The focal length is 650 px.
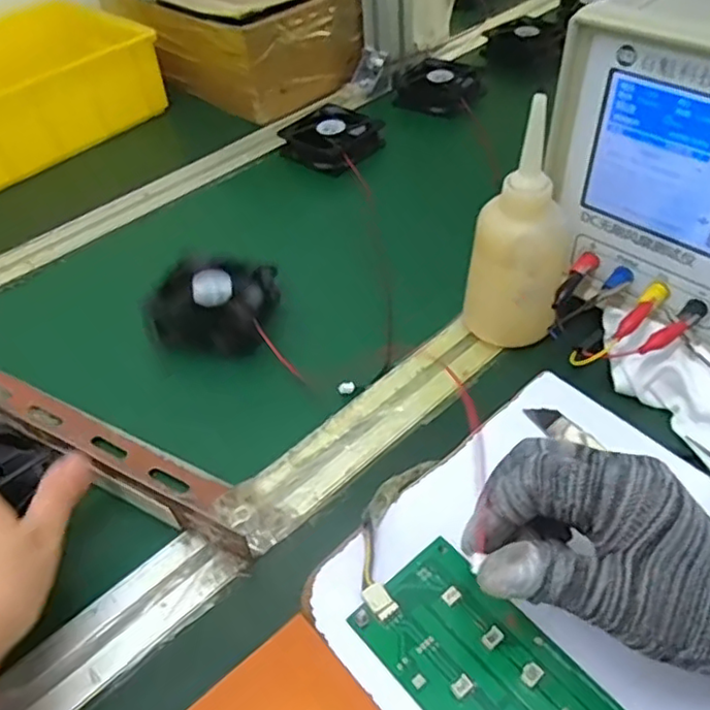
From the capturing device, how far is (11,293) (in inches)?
21.07

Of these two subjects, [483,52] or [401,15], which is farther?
[483,52]

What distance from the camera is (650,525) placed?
0.816ft

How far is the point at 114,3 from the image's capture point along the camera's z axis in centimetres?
77.5

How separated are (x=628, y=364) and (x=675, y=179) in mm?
114

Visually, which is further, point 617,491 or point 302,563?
point 302,563

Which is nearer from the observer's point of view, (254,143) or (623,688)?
(623,688)

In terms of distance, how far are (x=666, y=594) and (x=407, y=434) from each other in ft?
0.623

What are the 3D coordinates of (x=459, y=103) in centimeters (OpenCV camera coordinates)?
(11.1, -26.7, 69.3)

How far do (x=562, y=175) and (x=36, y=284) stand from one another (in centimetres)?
42.3

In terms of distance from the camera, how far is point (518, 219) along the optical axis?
39.7 centimetres

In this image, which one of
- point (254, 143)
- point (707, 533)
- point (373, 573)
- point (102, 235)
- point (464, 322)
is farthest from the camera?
point (254, 143)

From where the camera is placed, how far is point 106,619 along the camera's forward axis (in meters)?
0.344

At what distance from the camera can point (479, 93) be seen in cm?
72.4

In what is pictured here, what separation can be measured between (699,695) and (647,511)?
4.08 inches

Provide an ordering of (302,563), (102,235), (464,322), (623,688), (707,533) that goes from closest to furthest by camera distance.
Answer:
1. (707,533)
2. (623,688)
3. (302,563)
4. (464,322)
5. (102,235)

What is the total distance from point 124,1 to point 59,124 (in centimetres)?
19.1

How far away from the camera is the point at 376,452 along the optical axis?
1.319 ft

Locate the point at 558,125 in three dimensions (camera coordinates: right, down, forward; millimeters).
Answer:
(127, -143, 406)

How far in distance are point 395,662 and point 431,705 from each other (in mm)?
24

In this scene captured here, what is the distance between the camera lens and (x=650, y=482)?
0.830ft

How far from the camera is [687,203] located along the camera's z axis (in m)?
0.379

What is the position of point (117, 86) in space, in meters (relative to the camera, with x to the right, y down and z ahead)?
(-0.250, -0.283, 0.687)
